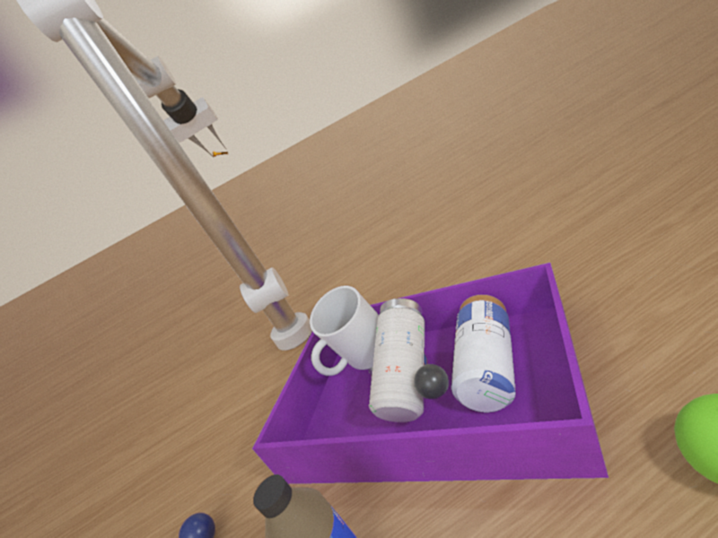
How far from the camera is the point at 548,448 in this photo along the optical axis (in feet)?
1.200

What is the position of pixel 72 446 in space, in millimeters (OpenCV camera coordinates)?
(-632, 391, 883)

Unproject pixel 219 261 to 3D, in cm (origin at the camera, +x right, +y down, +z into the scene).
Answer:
(-58.0, -3.2, 166.4)

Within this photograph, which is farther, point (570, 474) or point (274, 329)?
point (274, 329)

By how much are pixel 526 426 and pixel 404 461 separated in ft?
0.462

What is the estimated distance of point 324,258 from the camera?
3.779 feet

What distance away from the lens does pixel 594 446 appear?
350 mm

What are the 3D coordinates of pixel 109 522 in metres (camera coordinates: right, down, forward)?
(-0.385, 0.392, 0.620)

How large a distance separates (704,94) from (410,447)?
3.597 feet

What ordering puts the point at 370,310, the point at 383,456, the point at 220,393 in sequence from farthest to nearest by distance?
the point at 220,393 → the point at 370,310 → the point at 383,456

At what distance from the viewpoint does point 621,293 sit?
0.544 m

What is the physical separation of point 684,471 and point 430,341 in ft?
1.114

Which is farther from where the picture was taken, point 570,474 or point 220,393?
point 220,393

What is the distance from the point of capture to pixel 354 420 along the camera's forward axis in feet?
1.848

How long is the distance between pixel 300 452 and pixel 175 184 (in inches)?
17.81

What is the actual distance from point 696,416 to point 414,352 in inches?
10.62

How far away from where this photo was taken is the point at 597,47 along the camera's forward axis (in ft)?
6.091

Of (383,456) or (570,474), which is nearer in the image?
(570,474)

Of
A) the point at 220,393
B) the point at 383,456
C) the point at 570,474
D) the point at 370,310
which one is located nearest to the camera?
the point at 570,474

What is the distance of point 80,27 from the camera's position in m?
0.527

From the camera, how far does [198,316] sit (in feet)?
3.981

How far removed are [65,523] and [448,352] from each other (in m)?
0.692

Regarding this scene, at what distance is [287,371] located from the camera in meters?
0.749
